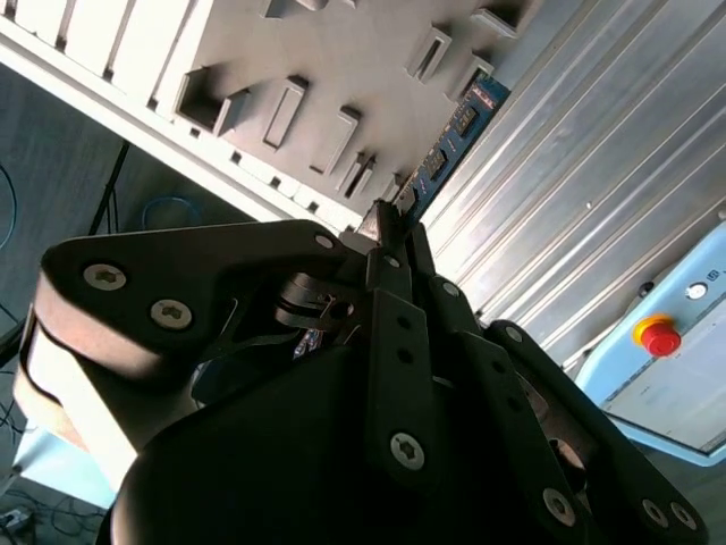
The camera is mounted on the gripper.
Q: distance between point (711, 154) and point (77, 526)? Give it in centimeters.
276.5 centimeters
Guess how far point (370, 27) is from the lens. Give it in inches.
13.0 inches
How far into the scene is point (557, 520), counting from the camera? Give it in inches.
2.6 inches
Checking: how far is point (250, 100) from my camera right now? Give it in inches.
14.2 inches
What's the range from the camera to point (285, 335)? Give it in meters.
0.114 meters
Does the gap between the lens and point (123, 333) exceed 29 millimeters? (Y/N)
Y
